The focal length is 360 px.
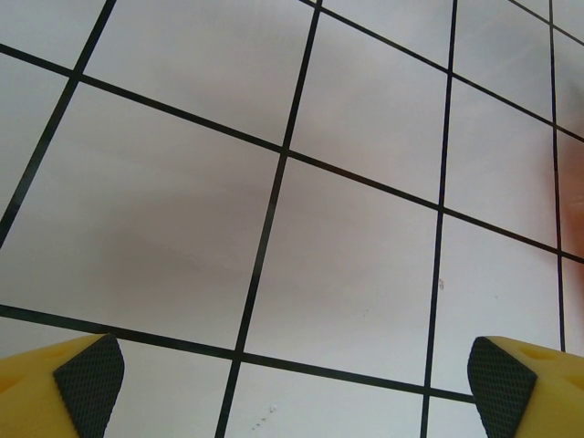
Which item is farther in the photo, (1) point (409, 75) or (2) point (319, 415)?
(1) point (409, 75)

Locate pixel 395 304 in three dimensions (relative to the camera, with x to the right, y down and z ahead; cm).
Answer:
(5.4, 4.3, 18.6)

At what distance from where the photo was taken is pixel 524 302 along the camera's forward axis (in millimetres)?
218

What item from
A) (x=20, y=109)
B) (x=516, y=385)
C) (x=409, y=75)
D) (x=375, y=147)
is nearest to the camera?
(x=516, y=385)

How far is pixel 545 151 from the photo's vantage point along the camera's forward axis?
0.850ft

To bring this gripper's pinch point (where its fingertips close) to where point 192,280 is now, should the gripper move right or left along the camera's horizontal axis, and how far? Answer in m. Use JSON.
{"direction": "left", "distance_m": 0.043}

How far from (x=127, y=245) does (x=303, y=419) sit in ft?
0.348

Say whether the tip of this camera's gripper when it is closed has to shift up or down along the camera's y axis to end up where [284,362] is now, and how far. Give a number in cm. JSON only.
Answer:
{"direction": "down", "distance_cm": 2.9}

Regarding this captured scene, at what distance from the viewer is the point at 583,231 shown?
0.253 meters

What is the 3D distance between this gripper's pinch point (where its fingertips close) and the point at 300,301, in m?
0.075

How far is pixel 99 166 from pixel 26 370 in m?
0.100

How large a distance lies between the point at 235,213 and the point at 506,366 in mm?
121

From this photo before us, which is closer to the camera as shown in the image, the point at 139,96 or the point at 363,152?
the point at 139,96

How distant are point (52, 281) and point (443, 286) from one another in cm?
18.8

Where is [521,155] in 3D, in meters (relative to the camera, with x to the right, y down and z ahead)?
(0.161, -0.046, 0.249)

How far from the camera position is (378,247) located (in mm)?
190

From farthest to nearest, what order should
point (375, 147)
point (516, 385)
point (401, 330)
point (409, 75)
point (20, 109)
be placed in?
point (409, 75)
point (375, 147)
point (401, 330)
point (20, 109)
point (516, 385)

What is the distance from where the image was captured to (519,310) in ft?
0.706

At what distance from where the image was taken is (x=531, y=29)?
0.289 metres

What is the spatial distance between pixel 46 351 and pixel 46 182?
0.088m

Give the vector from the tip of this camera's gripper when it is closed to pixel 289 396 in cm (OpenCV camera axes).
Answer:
(-0.2, 4.3, 6.4)

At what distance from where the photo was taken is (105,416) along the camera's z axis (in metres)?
0.088

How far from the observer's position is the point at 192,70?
0.177 m

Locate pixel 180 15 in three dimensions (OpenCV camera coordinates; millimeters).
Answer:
(-56, -105, 182)

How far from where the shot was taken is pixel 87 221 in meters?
0.146

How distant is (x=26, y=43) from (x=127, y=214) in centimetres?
8.6
